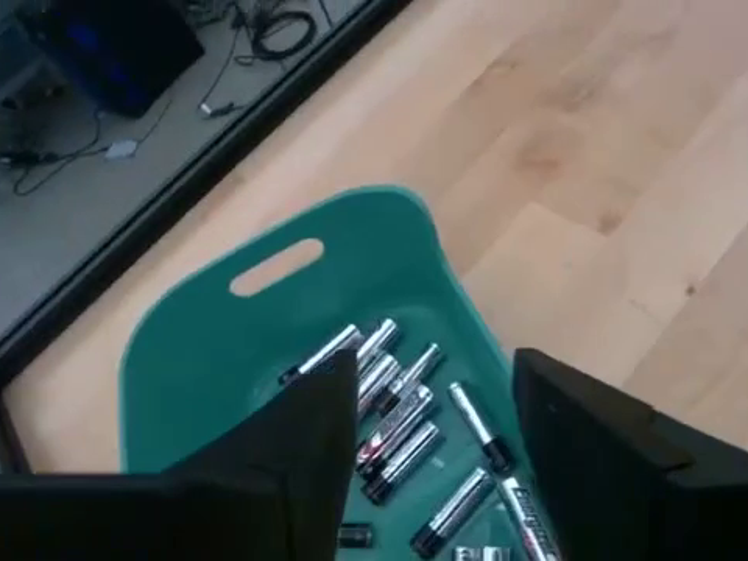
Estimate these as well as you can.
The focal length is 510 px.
Distance from the fingertips to the silver battery at (518, 497): 0.12 m.
